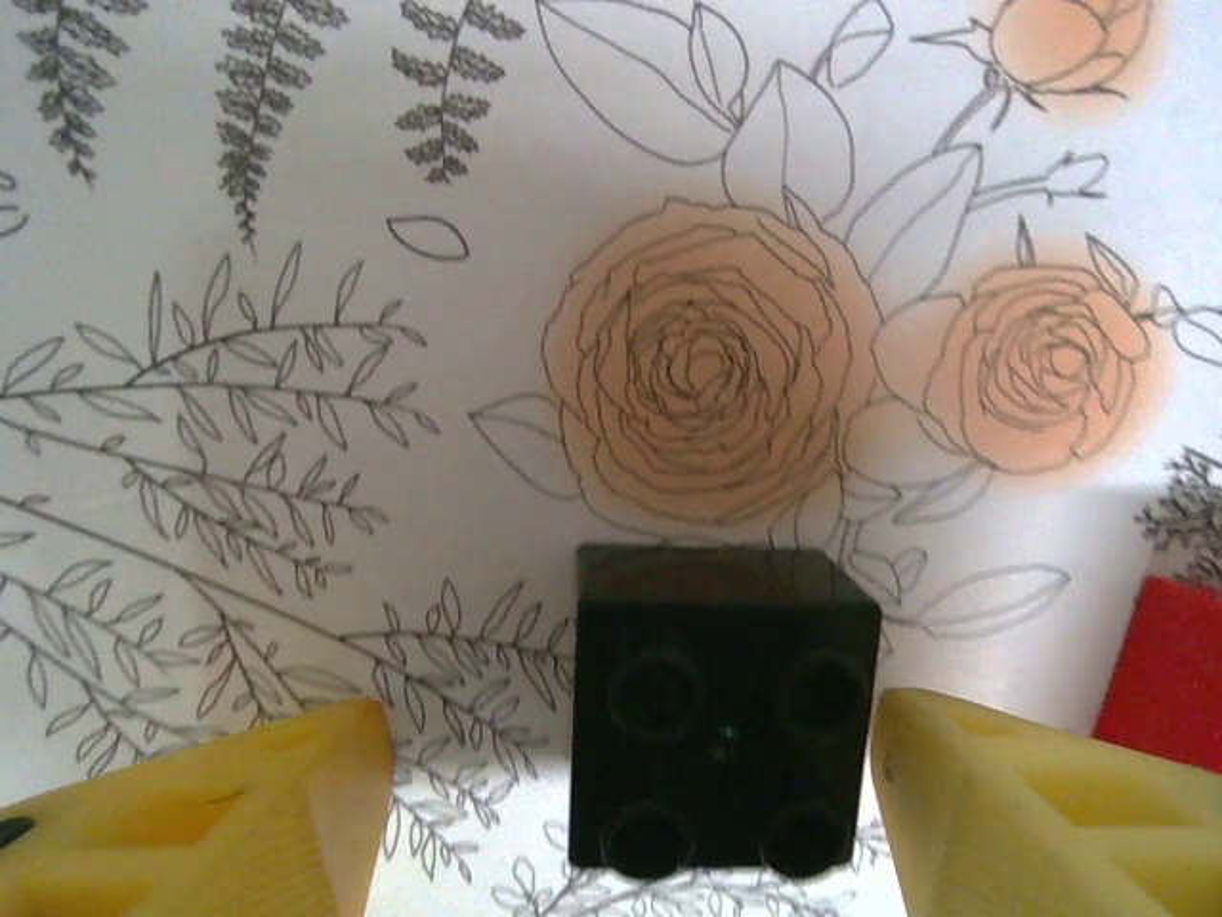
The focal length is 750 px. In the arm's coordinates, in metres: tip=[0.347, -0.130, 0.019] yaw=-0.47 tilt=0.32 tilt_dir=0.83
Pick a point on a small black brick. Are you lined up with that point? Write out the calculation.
Small black brick: at (724, 713)
Spot straight below the gripper: (631, 732)
Offset right in the picture: about 0.008 m
Offset up in the picture: about 0.011 m
Picture right, in the arm's axes = (cos(yaw), sin(yaw)) = (cos(-0.47), sin(-0.47)) = (0.892, -0.453)
Picture up, in the arm's axes = (-sin(yaw), cos(yaw)) = (0.453, 0.892)
Move = offset right * picture right + offset up * picture up = 0.008 * (0.892, -0.453) + 0.011 * (0.453, 0.892) = (0.012, 0.006) m
Target = tip + move = (0.347, -0.130) + (0.012, 0.006) = (0.359, -0.124) m
Length of the move = sqrt(0.012^2 + 0.006^2) = 0.013 m
Lined up (within 0.02 m)? 0.013 < 0.02, so yes
